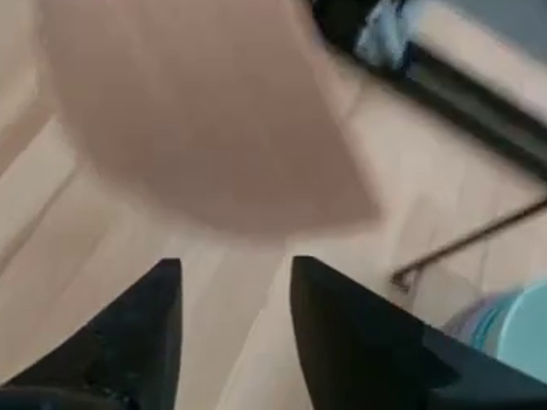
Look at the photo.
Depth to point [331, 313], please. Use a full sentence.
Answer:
The z-distance from the camera to point [331, 313] is 8.6 cm.
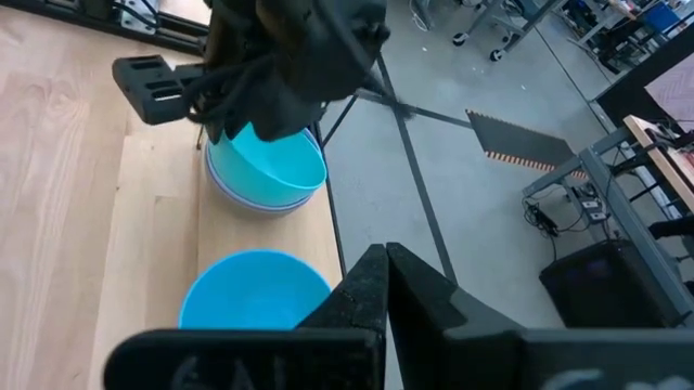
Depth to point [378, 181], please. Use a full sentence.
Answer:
The z-distance from the camera to point [378, 181] is 196.7 cm.
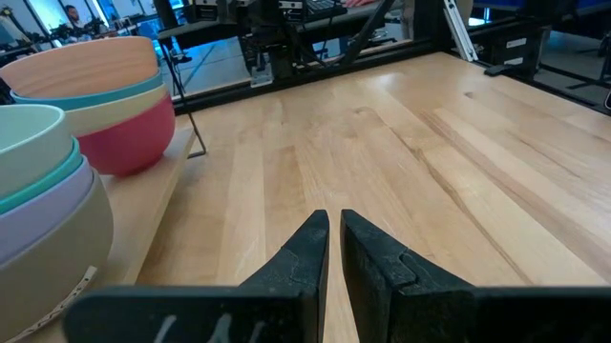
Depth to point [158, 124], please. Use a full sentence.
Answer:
The z-distance from the camera to point [158, 124] is 35.8 cm.
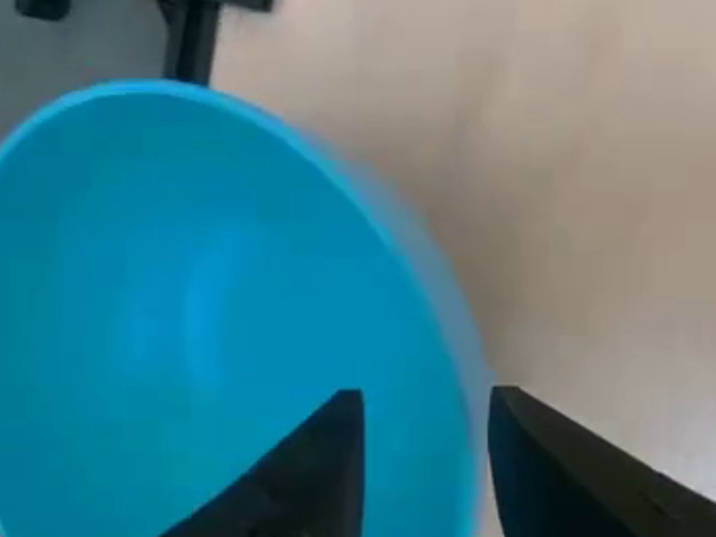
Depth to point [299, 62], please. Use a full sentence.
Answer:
The z-distance from the camera to point [299, 62] is 21.0 cm.
